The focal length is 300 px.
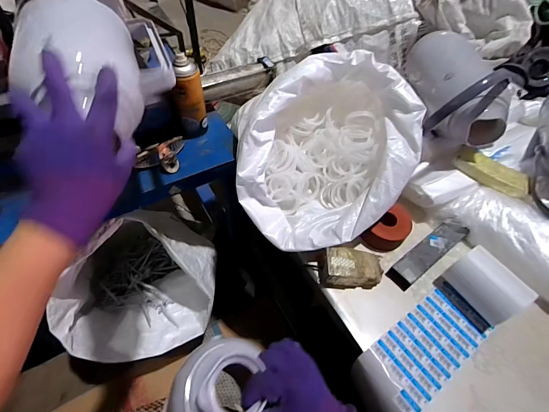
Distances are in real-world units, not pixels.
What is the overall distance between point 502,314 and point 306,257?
34.6cm

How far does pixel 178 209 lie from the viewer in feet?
4.55

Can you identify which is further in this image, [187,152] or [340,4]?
[340,4]

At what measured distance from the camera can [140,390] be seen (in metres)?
0.84

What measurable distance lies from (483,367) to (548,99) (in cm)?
72.1

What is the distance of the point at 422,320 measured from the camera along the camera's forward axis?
554 mm

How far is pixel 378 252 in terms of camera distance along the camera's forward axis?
0.63 metres

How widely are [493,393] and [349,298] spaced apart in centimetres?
25.7

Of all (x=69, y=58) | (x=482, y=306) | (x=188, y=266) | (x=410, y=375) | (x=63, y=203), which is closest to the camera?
(x=63, y=203)

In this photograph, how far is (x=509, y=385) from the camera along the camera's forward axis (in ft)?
1.65

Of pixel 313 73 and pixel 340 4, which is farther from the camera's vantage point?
pixel 340 4

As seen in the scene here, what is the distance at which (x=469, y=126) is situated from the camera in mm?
598

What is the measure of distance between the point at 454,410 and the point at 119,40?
73.0cm

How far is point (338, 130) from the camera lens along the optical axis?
0.65 m

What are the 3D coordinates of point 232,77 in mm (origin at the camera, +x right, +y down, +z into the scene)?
(-106, -320, 750)

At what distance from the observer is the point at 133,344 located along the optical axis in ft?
2.49

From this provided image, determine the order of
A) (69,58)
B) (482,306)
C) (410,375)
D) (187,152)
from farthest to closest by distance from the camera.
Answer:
(187,152), (482,306), (410,375), (69,58)

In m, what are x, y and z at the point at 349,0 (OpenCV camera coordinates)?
(0.201, -0.556, 0.819)

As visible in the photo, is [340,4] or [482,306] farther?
[340,4]

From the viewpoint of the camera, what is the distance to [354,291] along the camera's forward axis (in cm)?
57.8

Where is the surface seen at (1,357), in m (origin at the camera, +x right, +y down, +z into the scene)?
(-0.241, 0.133, 0.264)

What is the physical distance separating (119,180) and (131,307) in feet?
2.17

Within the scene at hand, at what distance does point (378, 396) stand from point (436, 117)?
1.594 feet
